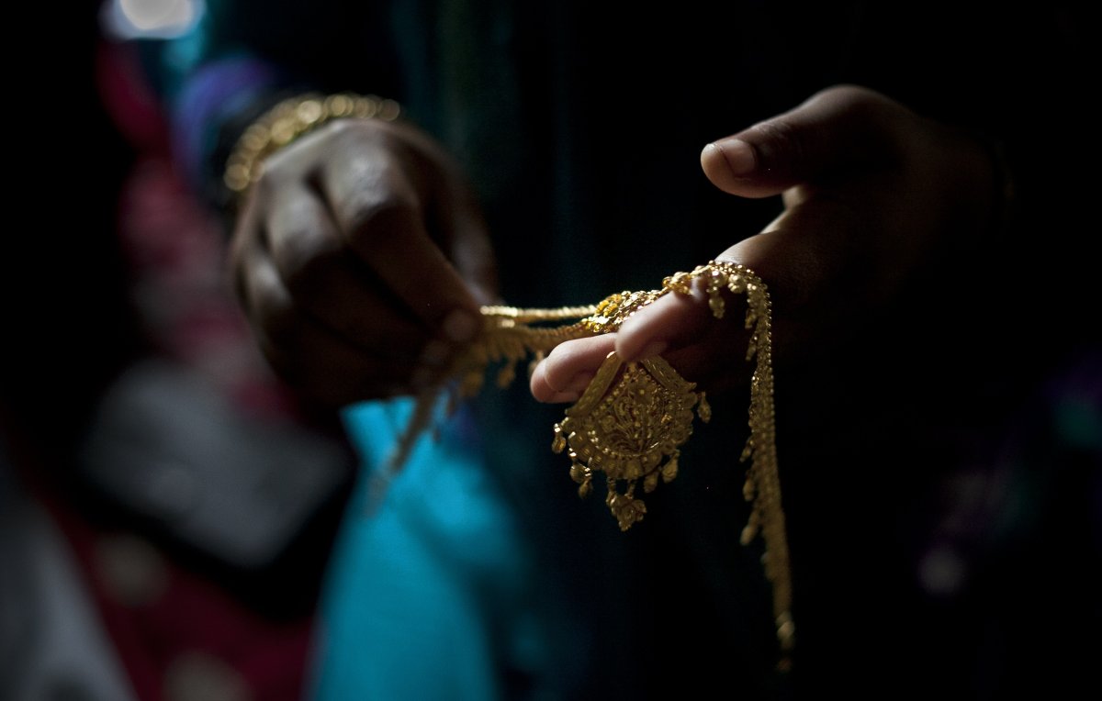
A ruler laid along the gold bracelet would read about 2.4 inches.
